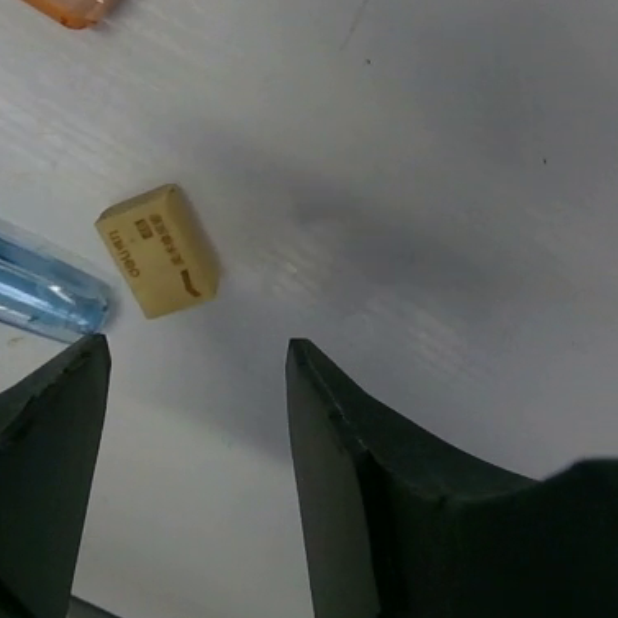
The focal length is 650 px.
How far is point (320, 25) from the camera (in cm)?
15.2
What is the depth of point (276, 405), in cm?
20.6
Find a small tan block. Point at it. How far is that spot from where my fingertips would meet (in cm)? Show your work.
Where the fingertips would meet: at (194, 353), depth ≈ 14.9 cm
Small tan block: at (156, 241), depth ≈ 17.2 cm
Forward = object depth - fingertip depth = 17.2 - 14.9 = 2.3 cm
Right of the fingertips ≈ -1.1 cm
Down from the fingertips ≈ -2.7 cm
Straight-line distance = √(forward² + right² + down²) = √(2.3² + (-1.1)² + (-2.7)²) = 3.7 cm
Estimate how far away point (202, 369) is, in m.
0.203
